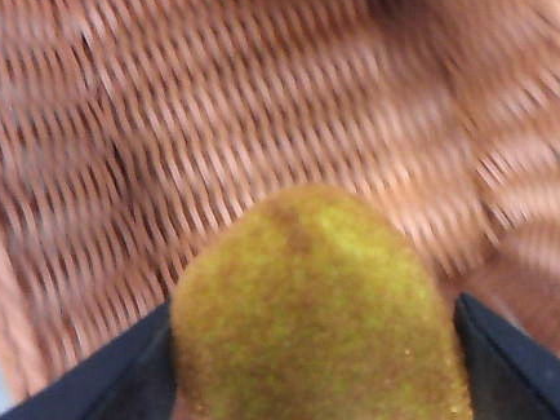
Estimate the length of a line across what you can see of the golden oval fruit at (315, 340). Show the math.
True size ≈ 5.2 cm
Opposite edges: (176, 355), (453, 326)
Size in the image = √((453 - 176)² + (355 - 326)²) = 279 px
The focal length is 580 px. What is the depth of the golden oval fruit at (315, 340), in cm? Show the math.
Depth = focal length · true size / size in the image = 580 · 5.2 / 279 = 10.8 cm
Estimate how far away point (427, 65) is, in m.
0.222
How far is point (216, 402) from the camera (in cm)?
10.6
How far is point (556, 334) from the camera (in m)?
0.180
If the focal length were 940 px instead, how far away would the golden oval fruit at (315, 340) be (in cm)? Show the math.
Depth = focal length · true size / size in the image = 940 · 5.2 / 279 = 17.5 cm
